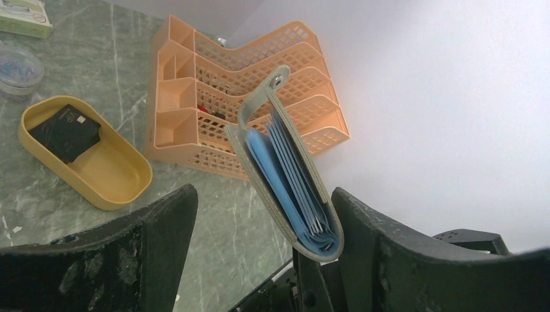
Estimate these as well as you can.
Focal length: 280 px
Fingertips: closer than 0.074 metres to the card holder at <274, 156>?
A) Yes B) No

A

